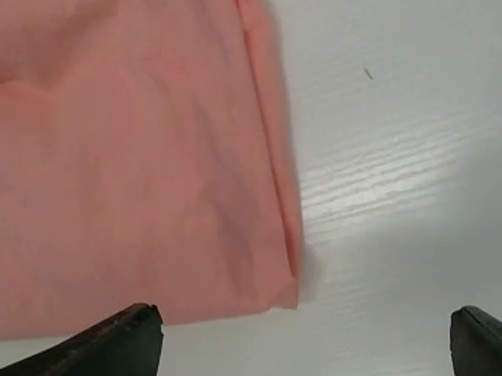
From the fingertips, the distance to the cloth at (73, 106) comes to 201 mm.
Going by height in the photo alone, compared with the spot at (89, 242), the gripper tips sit lower.
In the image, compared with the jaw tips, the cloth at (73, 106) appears higher.
